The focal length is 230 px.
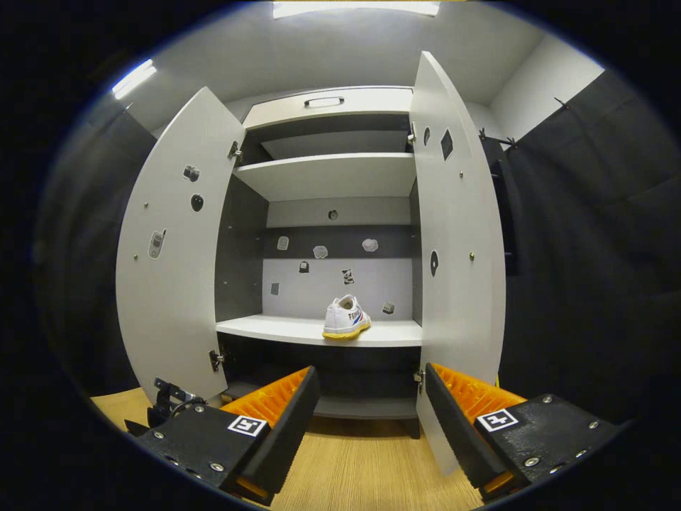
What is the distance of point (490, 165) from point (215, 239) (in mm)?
1178

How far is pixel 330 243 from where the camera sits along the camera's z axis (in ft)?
2.470

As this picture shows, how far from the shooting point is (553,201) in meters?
0.591

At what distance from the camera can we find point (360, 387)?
1.697 feet

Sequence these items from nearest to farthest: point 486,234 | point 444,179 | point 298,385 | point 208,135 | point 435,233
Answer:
point 298,385
point 486,234
point 444,179
point 435,233
point 208,135

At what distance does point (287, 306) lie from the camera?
73.9 centimetres

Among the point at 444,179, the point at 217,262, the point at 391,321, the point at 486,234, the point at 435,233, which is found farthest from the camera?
the point at 391,321

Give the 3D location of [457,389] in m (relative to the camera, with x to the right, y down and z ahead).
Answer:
(0.066, 0.090, 0.097)

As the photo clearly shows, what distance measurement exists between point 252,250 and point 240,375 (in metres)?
0.438

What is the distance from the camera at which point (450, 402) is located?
83 mm

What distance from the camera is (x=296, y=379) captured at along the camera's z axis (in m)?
0.129

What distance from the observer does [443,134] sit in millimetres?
237

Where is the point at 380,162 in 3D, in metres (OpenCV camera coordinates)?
(0.094, -0.264, 0.513)

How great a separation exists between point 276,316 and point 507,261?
0.926 m

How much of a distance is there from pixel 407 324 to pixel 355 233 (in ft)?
1.211

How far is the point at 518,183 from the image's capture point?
31.59 inches

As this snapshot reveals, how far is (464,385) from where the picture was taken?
0.097m

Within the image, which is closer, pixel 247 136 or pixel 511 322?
pixel 247 136

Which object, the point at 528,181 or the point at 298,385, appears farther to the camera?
the point at 528,181

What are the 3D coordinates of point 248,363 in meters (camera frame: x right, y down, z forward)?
(-0.295, 0.370, 0.587)

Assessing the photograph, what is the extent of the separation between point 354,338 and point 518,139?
1301 mm

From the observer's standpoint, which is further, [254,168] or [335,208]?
[335,208]

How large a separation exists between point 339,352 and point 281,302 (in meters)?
0.269
